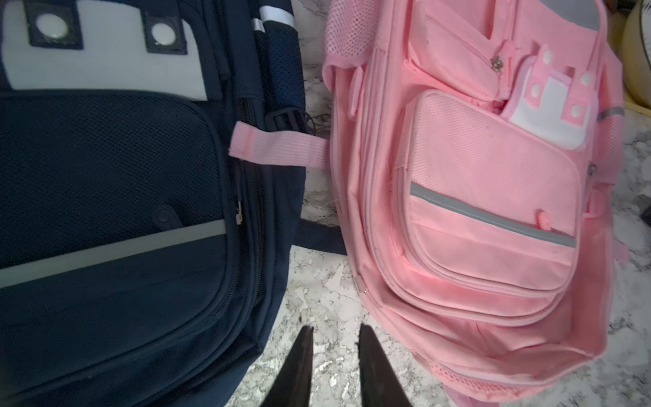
In standard image coordinates, is the x value of the navy backpack near [148, 229] less than half the image width?
Yes
If the navy backpack near [148, 229] gets towed away from the middle of the image, which side goes first, left or right?
Left
